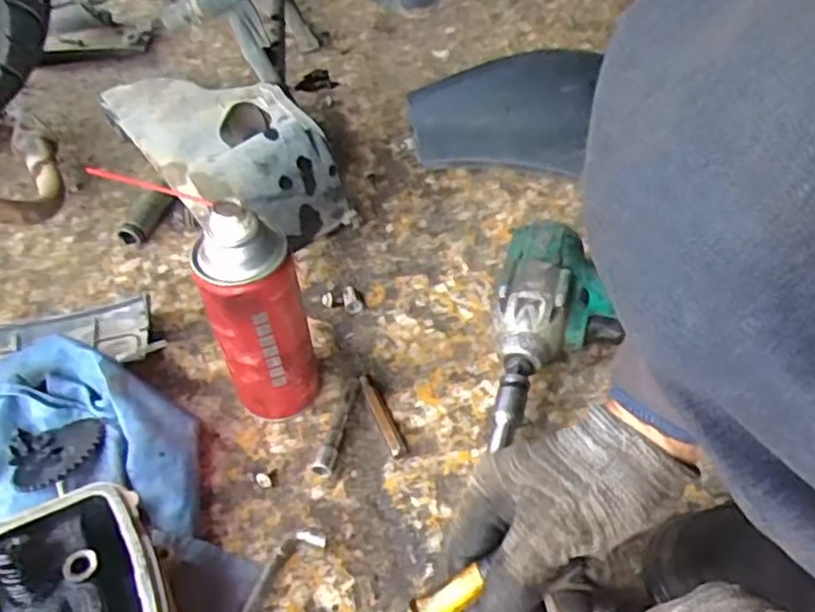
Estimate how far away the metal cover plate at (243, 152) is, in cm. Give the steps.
Endpoints: (104, 91), (356, 216)
True size: about 25.0 cm
Apparent size = sqrt((356 - 104)^2 + (216 - 91)^2) = 281 px
Focal length: about 750 px
Distance = focal length * true size / apparent size = 750 * 25.0 / 281 = 66.7 cm
